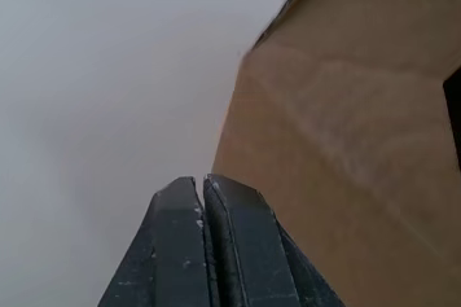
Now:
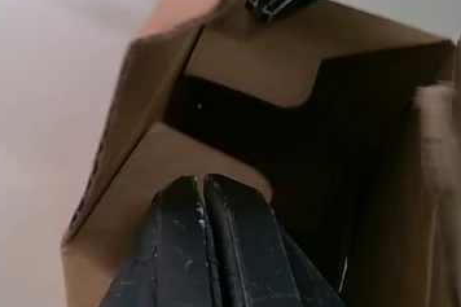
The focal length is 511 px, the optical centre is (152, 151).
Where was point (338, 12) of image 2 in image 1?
out of view
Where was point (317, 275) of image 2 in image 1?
on the gripper
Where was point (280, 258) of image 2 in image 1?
on the gripper
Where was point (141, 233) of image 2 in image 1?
on the gripper
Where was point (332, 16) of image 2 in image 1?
out of view
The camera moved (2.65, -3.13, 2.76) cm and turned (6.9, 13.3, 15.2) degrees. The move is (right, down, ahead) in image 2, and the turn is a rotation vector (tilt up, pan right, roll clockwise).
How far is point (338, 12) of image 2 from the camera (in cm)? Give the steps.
Same point in image 1: out of view, so can't triangulate
Estimated depth ≈ 13.4 cm
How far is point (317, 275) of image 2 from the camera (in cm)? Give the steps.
Same point in image 1: it moves with the camera, so can't triangulate
Estimated depth ≈ 6.9 cm
